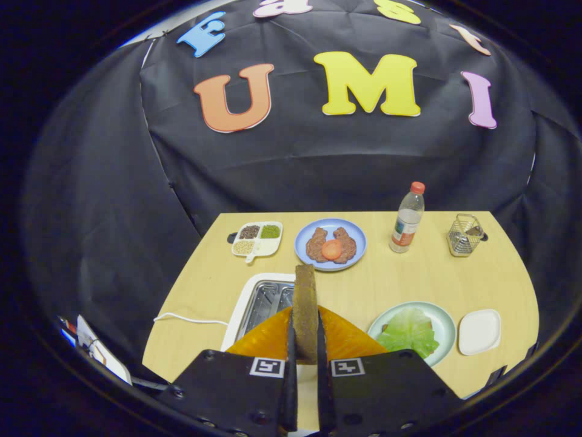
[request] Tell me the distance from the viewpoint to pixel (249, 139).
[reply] ~0.649 metres.
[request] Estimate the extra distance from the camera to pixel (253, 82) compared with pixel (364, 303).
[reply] ~0.124 metres.
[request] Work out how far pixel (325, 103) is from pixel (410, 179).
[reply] ~0.462 metres.
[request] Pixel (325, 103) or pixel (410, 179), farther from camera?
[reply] Pixel (410, 179).
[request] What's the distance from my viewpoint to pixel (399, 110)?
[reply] ~0.496 metres.
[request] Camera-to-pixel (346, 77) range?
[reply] ~0.462 metres.
